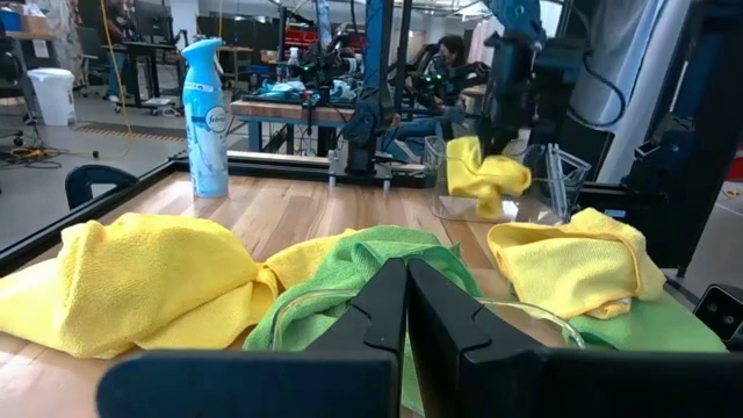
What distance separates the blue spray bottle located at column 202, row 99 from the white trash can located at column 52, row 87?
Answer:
around 457.1 cm
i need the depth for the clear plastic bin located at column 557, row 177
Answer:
around 68.9 cm
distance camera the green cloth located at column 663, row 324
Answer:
around 36.3 cm
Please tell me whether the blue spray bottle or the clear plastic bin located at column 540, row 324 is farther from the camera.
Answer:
the blue spray bottle
